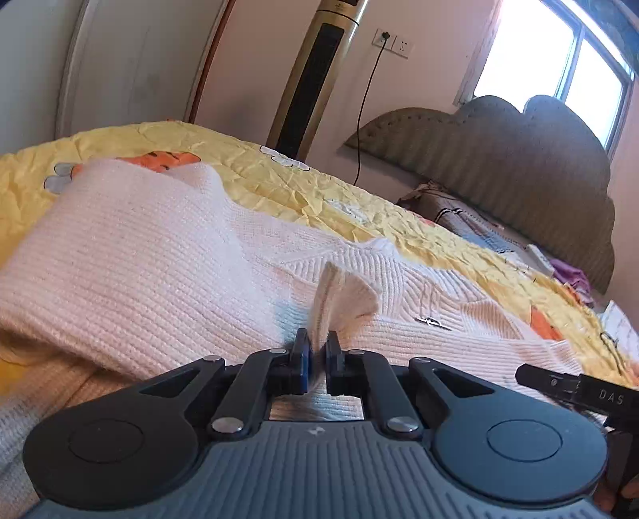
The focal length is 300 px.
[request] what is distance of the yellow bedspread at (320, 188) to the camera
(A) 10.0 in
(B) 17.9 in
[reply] B
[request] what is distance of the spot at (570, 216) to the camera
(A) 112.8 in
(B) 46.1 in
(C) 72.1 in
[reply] B
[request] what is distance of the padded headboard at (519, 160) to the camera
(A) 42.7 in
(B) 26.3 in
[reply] A
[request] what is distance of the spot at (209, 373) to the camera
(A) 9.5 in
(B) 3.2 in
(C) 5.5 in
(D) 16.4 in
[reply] B
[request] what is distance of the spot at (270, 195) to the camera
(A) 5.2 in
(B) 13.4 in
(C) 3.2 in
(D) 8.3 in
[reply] B
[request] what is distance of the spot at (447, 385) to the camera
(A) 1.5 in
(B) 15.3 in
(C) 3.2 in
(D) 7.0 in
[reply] C
